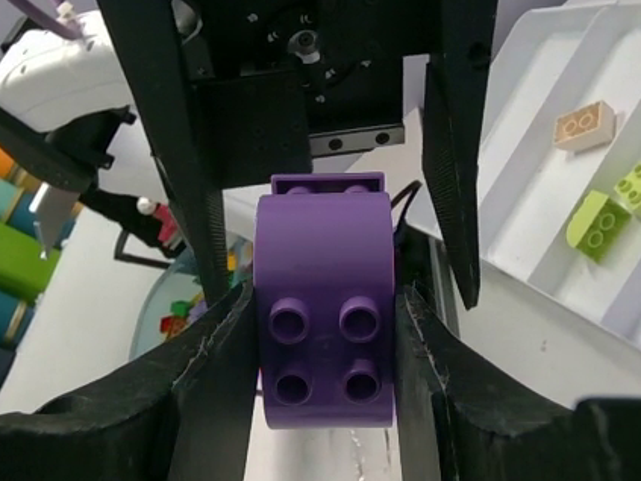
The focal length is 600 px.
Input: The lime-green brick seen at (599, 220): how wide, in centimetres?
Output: Probably around 3.8 cm.
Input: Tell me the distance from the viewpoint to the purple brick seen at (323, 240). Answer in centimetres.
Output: Looks like 13.6 cm.
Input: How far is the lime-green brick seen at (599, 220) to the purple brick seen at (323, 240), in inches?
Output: Best guess: 14.8 in.
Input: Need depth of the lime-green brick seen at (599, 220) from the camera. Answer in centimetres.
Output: Approximately 45.5 cm.
